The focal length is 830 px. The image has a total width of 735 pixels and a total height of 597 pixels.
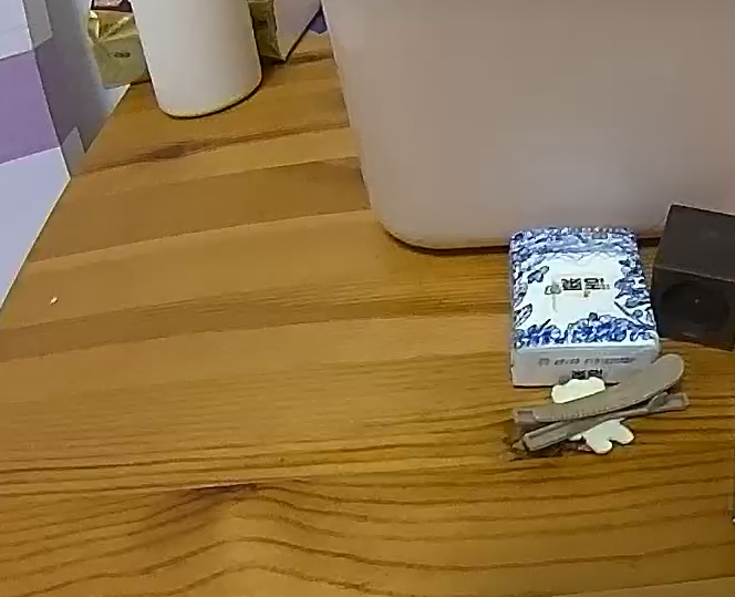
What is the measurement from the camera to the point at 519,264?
0.289 m

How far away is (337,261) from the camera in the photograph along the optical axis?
34.2cm

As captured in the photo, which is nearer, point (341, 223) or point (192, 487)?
point (192, 487)

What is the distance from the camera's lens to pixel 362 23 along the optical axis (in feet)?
0.860

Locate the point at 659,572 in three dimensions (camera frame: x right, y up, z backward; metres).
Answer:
(0.080, -0.075, -0.210)

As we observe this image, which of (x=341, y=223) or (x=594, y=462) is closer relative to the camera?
(x=594, y=462)

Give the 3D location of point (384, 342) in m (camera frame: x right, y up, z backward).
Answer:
(0.006, -0.016, -0.300)

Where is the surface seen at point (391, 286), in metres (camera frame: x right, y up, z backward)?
(0.009, 0.005, -0.324)

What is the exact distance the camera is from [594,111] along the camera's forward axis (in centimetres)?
27.1

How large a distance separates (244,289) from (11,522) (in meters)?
0.131

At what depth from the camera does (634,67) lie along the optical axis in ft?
0.845

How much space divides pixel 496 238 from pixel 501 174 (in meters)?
0.032

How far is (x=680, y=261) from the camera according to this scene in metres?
0.262

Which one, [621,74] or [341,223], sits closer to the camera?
[621,74]

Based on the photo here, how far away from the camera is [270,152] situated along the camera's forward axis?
16.69 inches

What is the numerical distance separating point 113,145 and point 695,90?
335mm

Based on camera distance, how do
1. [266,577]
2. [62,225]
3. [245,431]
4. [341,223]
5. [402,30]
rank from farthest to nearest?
[62,225], [341,223], [245,431], [402,30], [266,577]

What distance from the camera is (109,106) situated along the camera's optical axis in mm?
759

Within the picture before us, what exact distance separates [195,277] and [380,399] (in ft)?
0.385

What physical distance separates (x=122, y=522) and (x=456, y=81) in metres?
0.180

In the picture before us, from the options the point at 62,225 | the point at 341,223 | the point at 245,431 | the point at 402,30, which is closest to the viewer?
the point at 402,30

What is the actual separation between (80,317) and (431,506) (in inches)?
7.50

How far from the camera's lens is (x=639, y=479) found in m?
0.235
